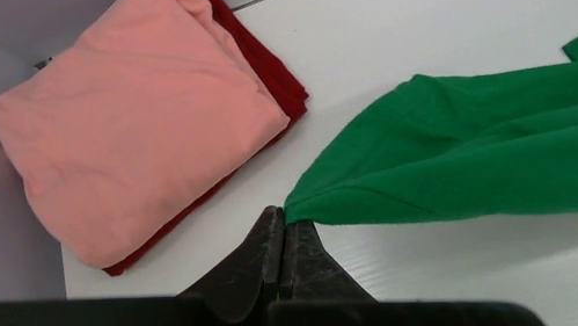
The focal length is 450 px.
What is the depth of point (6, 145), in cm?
43.4
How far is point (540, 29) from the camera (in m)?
0.417
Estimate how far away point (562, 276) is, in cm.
36.1
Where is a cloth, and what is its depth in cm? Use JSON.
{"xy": [109, 158], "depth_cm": 40.7}
